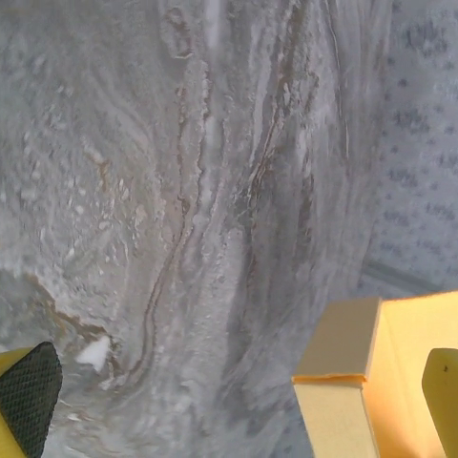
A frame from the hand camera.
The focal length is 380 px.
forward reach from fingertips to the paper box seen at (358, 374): 2.7in
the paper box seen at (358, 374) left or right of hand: right
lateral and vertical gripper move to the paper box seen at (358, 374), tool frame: 2.4in right / 2.9in down
